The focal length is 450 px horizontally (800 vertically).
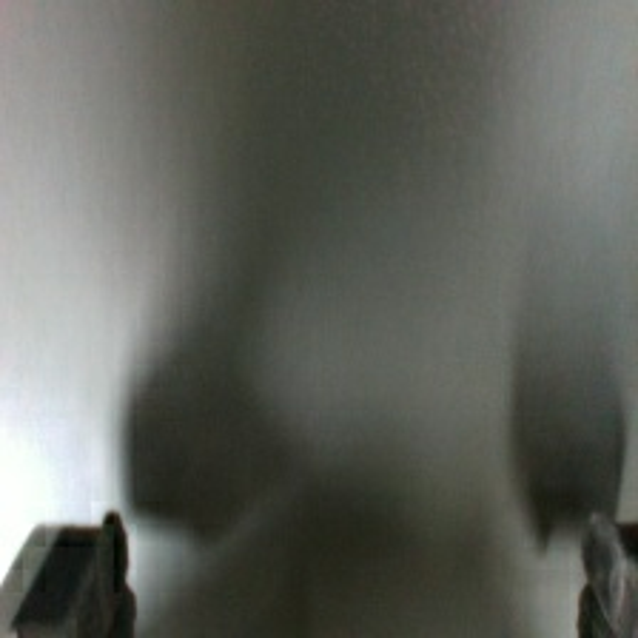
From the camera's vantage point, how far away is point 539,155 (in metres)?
0.087

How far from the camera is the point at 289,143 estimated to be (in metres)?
0.088

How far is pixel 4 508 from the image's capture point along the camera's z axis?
0.332 ft

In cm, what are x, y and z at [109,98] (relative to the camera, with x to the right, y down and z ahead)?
(-4.1, -2.3, 8.6)

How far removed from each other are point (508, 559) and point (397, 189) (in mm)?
55

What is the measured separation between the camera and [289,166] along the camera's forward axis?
88mm

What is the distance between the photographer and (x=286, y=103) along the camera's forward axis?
0.086 m

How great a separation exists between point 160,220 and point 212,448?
29 mm

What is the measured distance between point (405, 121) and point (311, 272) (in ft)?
0.082

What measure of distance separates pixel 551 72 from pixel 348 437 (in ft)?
0.186

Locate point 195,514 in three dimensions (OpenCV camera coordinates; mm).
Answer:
(-29, 25, 101)

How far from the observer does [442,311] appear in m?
0.093

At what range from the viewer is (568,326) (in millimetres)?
93

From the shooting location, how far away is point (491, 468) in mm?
99

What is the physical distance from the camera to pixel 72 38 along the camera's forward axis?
84 millimetres

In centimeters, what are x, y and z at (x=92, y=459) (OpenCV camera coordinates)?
(-5.1, 1.8, 9.9)

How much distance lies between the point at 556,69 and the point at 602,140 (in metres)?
0.012

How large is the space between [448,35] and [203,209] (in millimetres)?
51
